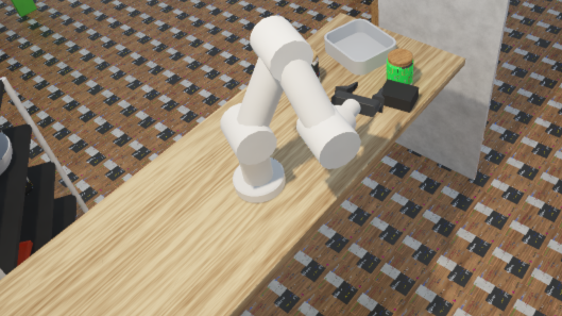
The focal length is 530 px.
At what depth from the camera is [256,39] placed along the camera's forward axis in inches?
45.18

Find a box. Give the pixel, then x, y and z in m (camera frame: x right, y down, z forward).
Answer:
(399,95), at (0.345, -0.181, 1.515)

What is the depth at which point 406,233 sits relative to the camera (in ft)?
7.455

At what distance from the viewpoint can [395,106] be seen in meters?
1.536

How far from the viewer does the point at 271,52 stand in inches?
43.21

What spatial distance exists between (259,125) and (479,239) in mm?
1377

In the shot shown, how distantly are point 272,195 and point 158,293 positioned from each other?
0.349 meters

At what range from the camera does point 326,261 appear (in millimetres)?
2239

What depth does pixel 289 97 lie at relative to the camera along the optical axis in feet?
3.769

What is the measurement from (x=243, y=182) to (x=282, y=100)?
1.171 feet

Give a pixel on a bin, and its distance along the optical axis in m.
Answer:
(359, 46), 1.764 m

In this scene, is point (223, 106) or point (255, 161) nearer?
point (255, 161)

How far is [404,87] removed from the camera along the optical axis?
60.38 inches

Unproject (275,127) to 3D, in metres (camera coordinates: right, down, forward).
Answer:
(-0.015, -0.090, 1.558)

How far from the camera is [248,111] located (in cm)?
121.4

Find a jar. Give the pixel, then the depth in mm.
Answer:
(399, 66), 1521 mm

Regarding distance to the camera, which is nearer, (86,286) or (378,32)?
(86,286)

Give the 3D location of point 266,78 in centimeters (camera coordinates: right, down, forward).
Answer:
(-3.3, -17.4, 115.9)

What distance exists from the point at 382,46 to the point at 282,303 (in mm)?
1077
